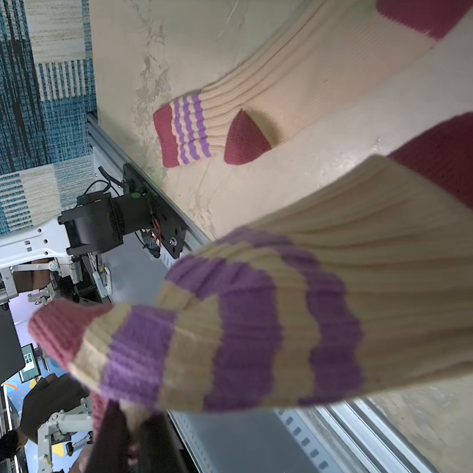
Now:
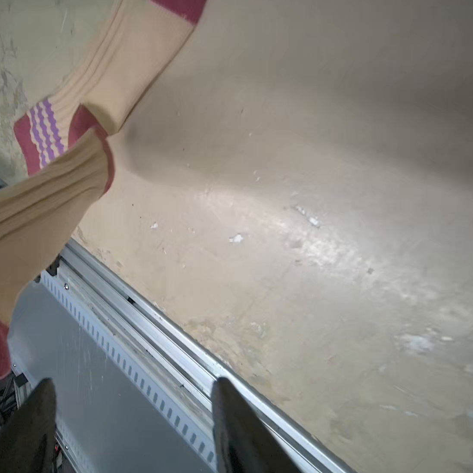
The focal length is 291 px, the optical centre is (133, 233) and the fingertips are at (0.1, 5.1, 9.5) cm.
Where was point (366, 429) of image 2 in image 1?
out of view
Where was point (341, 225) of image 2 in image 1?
out of view
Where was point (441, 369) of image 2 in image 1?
out of view
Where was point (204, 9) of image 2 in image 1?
[458, 23]
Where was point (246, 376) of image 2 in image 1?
[407, 432]
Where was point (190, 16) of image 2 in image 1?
[435, 32]
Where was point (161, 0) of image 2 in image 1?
[395, 14]
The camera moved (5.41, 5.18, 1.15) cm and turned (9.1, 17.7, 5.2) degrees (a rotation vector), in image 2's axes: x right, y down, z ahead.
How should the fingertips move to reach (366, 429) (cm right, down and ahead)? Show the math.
Match in image 1: out of view, so can't triangulate
Depth ≈ 18.4 cm
Right of the camera ≈ 14.8 cm
Down from the camera ≈ 11.6 cm
Offset = (right, down, depth) - fingertips = (14.8, 11.6, 18.4) - (0.1, 5.1, 9.5) = (14.7, 6.5, 8.9) cm
If I closed now, would that point be between the fingertips? no
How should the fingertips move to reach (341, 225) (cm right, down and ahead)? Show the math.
Match in image 1: out of view, so can't triangulate
Depth ≈ 16.3 cm
Right of the camera = (x - centre x) · depth / focal length = (341 - 133) · 16.3 / 291 = 11.7 cm
Down from the camera = (y - centre y) · depth / focal length = (225 - 233) · 16.3 / 291 = -0.4 cm
Offset = (right, down, depth) - fingertips = (11.7, -0.4, 16.3) - (0.1, 5.1, 9.5) = (11.6, -5.5, 6.8) cm
If I closed now, would that point be between the fingertips? no
